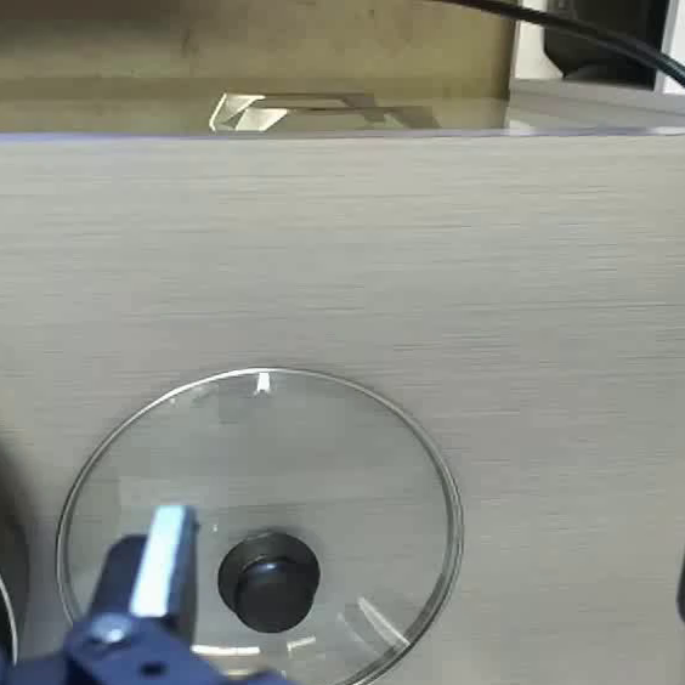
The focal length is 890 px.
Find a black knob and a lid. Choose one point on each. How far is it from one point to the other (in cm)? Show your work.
Black knob: at (270, 569), depth ≈ 49.1 cm
Lid: at (307, 471), depth ≈ 53.1 cm
Difference across the image ≈ 5.7 cm
Depth difference = 53.1 - 49.1 = 4.0 cm
Total distance = √(difference across the image² + depth difference²) = √(5.7² + 4.0²) = 7.0 cm
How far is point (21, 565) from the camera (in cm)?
45.9
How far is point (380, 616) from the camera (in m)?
0.58
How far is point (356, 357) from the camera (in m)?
0.50
